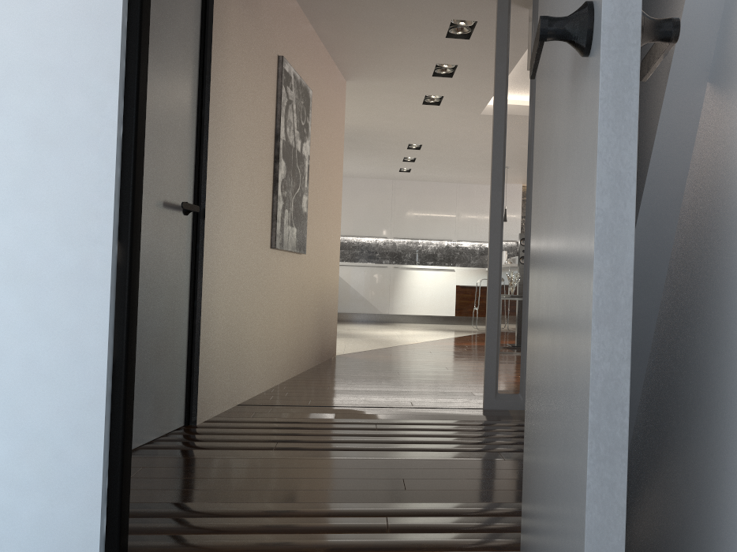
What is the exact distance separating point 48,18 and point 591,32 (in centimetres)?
126

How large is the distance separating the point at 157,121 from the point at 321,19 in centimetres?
243

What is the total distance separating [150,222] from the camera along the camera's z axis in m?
2.82

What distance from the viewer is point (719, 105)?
2.73ft

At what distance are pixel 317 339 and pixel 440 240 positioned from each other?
7.02 meters

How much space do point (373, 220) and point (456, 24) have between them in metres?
7.35

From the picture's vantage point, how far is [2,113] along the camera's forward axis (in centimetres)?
155

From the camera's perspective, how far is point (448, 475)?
2.43 m

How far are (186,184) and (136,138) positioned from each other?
1.58m

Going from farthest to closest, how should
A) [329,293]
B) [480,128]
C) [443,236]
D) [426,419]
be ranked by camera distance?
[443,236], [480,128], [329,293], [426,419]

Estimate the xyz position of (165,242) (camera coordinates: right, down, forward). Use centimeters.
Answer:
(-83, -14, 295)

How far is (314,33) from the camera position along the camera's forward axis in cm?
513

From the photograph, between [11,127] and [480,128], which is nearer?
[11,127]

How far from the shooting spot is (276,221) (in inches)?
167

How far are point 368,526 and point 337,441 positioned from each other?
1019 mm

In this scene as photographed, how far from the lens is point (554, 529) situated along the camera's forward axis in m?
0.94

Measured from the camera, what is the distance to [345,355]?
6413mm

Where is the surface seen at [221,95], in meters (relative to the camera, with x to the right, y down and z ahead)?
(-0.69, -0.85, 3.37)

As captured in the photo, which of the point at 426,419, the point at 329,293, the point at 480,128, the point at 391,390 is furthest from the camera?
the point at 480,128

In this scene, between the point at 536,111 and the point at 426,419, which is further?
the point at 426,419

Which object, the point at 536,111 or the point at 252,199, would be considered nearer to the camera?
the point at 536,111

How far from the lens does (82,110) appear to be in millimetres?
1549

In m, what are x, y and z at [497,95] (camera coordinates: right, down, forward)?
(0.71, -0.99, 3.77)
